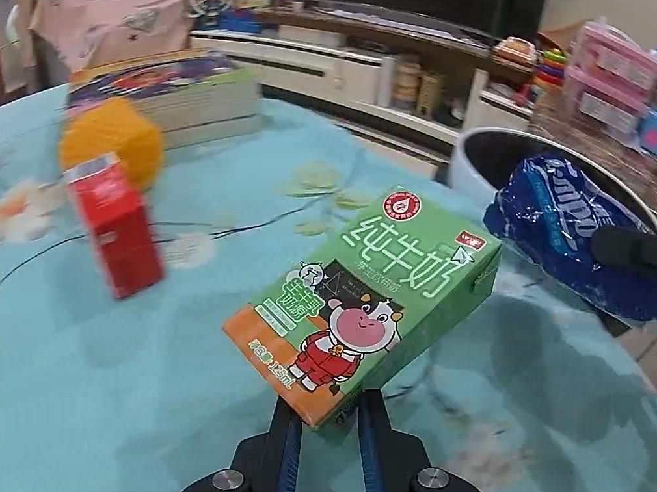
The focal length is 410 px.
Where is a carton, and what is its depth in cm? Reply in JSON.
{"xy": [333, 329], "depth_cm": 11.5}
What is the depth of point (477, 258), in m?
0.115
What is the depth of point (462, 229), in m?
0.121
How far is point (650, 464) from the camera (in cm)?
13.7
